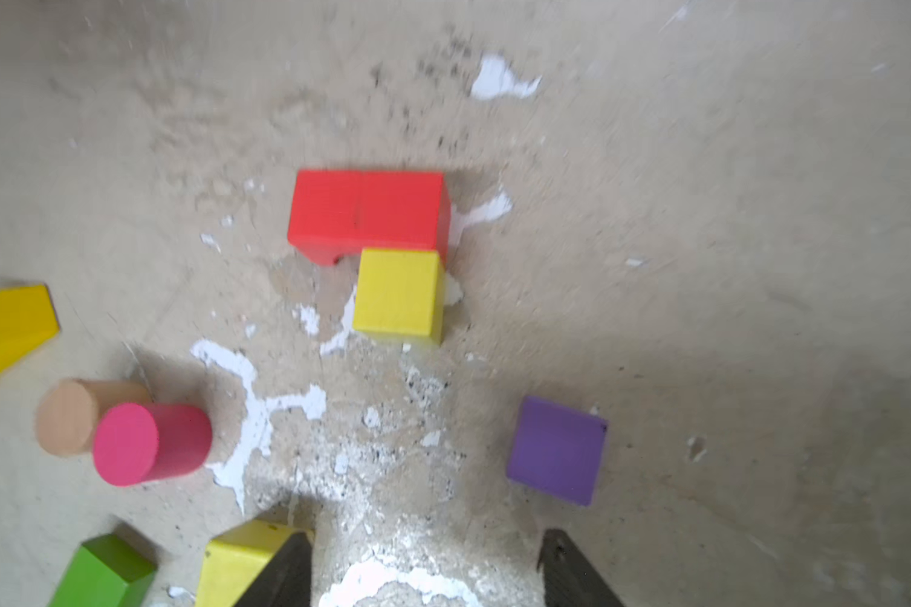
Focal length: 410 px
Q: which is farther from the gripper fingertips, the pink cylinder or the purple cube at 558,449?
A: The pink cylinder.
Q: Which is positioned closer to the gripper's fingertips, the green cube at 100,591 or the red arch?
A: The red arch.
